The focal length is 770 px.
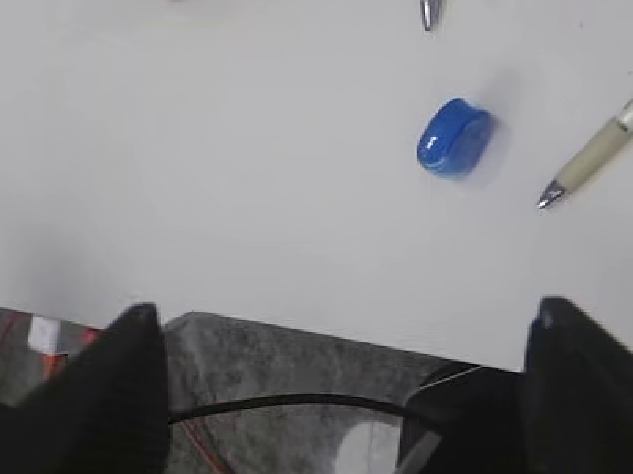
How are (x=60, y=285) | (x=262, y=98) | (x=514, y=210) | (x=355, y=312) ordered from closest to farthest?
1. (x=514, y=210)
2. (x=355, y=312)
3. (x=262, y=98)
4. (x=60, y=285)

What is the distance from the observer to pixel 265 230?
19.33 inches

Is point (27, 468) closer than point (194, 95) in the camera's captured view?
Yes

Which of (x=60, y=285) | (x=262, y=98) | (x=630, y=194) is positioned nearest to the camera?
(x=630, y=194)

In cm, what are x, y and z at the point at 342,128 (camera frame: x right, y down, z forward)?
(1.5, -6.5, 45.7)

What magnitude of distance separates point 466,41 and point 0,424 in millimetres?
365

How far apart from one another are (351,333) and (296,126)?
0.13 meters

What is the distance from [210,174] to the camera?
51.9 centimetres

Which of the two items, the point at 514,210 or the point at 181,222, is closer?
the point at 514,210

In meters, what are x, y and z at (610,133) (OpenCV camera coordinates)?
(0.139, -0.049, 0.358)

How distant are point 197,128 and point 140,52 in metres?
0.08

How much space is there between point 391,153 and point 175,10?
208mm

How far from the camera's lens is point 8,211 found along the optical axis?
64.5 centimetres

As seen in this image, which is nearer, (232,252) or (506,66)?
(506,66)

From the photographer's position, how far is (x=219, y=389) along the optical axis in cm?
158.8

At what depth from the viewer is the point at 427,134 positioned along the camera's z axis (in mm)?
382

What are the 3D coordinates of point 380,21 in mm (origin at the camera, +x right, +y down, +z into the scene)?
(37, -126, 442)

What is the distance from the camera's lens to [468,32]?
41.0 cm

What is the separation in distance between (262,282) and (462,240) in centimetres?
14.0

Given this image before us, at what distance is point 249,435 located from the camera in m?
1.55

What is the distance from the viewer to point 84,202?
591 mm

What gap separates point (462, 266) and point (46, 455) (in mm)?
348

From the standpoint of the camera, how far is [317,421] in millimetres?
1460
